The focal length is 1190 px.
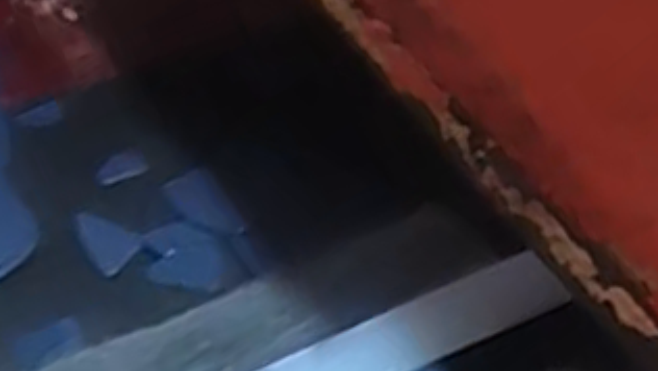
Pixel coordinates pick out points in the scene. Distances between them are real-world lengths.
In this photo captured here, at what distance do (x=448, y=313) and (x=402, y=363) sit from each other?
0.094 ft

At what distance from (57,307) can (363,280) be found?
0.124m

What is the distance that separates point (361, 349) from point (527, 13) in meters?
0.128

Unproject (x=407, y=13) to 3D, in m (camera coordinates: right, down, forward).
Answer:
(0.027, -0.060, 0.416)

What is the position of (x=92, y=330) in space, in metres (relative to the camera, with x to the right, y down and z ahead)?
(-0.090, 0.055, 0.451)

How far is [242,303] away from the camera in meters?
0.472

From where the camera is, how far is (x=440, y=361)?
41.8cm

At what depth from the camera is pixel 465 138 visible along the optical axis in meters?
0.397

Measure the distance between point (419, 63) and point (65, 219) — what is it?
0.166 metres

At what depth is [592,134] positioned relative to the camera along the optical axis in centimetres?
36.9

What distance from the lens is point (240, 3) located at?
1.963 ft

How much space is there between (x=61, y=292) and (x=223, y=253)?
0.224 feet

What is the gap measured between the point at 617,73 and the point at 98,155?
238 mm

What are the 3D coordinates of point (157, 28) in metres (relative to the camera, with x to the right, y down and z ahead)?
(-0.085, -0.078, 0.583)

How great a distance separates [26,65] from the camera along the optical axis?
0.548 m

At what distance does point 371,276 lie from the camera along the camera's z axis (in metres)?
0.492

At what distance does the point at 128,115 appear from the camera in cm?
52.6

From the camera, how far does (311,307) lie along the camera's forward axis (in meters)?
0.477
